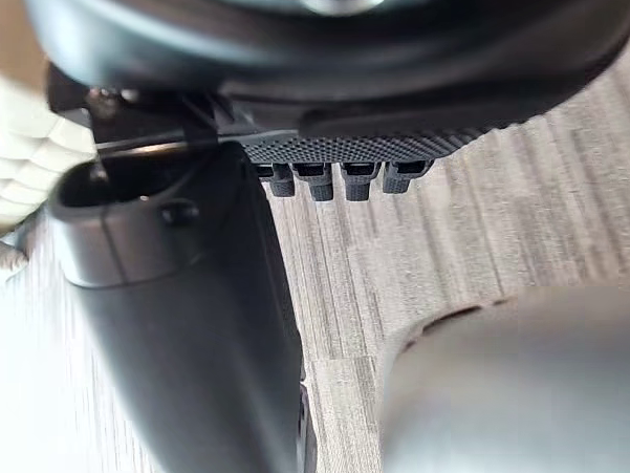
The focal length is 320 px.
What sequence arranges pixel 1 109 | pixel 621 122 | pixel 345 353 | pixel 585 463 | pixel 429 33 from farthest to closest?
pixel 1 109
pixel 345 353
pixel 621 122
pixel 585 463
pixel 429 33

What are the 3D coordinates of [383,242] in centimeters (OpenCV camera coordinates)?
(14.2, 1.4, 64.9)

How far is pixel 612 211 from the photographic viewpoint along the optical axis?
46.1 cm

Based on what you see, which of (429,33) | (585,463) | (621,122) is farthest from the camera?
(621,122)

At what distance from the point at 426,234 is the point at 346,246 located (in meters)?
0.17

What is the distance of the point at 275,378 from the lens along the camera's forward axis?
0.214ft

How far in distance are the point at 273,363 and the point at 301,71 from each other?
0.05 metres

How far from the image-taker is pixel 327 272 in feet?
2.33

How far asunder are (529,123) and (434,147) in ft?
1.95

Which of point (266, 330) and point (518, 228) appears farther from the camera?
point (518, 228)

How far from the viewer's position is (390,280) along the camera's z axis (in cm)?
63.1

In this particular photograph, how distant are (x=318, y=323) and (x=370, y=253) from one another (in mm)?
199

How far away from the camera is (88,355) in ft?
3.70

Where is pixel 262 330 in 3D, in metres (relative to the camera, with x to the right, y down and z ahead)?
(-0.010, 0.018, 0.061)

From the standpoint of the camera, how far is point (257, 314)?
0.195 feet

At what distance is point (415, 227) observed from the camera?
2.021ft

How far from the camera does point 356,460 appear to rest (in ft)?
2.05

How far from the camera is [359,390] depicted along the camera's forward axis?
638mm

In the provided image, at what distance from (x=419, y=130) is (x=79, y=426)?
150.1 cm

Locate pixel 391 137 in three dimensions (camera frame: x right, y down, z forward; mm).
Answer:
(18, -23, 74)

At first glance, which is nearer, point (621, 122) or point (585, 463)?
point (585, 463)

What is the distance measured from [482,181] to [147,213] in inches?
24.28

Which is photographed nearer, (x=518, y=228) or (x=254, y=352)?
(x=254, y=352)
